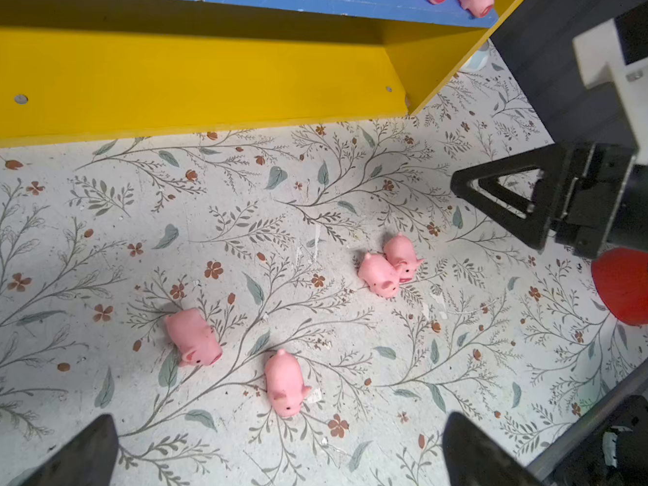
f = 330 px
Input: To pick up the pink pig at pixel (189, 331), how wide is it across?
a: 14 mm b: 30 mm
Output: b: 30 mm
